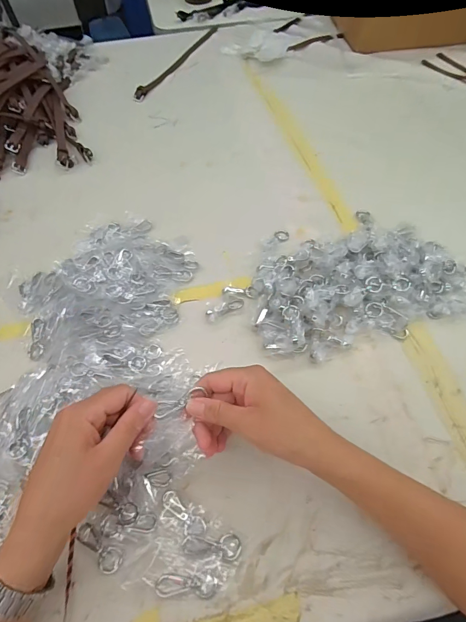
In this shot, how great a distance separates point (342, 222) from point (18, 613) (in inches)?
23.77

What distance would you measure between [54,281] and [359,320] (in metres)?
0.438

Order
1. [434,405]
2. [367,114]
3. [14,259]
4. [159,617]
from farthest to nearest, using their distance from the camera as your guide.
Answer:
[367,114] > [14,259] > [434,405] > [159,617]

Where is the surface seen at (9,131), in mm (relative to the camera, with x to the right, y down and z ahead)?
(-435, -349, 697)

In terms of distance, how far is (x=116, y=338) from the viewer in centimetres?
47.2

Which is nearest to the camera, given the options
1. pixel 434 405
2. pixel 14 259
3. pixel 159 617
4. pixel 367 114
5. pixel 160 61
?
pixel 159 617

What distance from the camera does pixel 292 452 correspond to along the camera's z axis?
319 mm

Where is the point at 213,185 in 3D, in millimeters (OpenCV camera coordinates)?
(-37, -238, 679)

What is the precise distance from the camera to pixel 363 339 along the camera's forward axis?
0.483 metres

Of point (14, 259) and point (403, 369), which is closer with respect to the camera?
point (403, 369)

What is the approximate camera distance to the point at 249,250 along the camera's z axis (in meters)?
0.571

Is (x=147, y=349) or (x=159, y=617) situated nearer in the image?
(x=159, y=617)

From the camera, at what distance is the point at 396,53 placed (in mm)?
907

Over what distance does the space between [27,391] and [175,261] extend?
0.871 ft

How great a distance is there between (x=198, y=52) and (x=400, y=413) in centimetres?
95.4

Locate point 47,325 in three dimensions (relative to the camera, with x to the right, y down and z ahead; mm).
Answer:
(-255, 20, 493)

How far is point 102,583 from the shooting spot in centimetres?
34.5

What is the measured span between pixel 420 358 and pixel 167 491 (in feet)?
1.152

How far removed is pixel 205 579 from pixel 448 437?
303 mm

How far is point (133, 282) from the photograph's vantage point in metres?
0.516

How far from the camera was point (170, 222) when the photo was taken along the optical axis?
2.003 ft

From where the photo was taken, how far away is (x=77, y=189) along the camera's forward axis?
661 mm

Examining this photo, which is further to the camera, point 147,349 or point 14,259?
point 14,259
